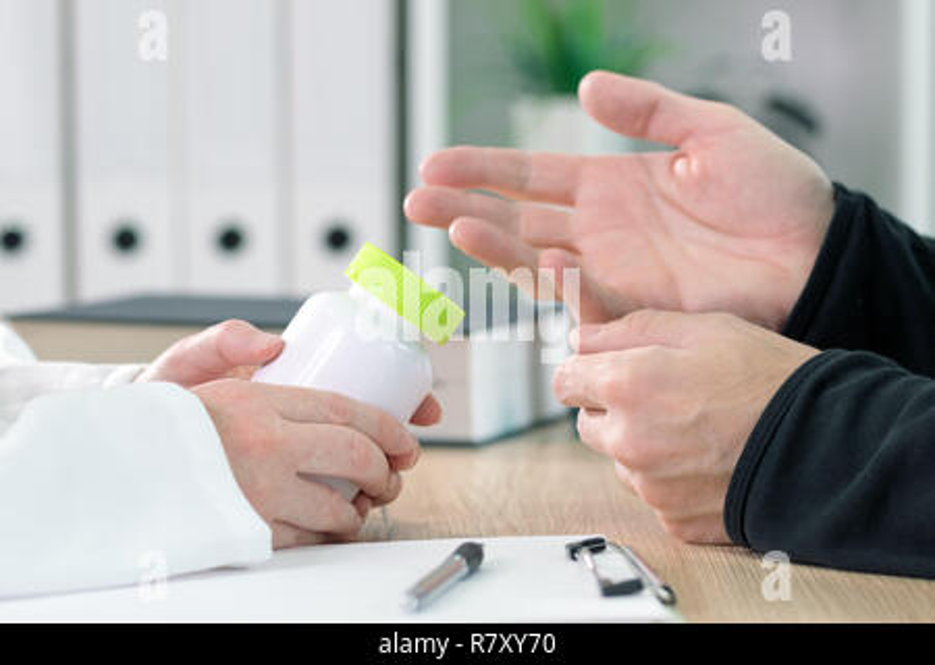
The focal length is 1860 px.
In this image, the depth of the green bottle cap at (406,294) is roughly 29in.
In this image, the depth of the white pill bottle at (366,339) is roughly 30in.
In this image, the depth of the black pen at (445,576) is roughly 27in.
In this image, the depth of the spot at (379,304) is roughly 30in.
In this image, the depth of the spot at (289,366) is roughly 31in.
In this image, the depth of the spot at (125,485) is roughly 28in.
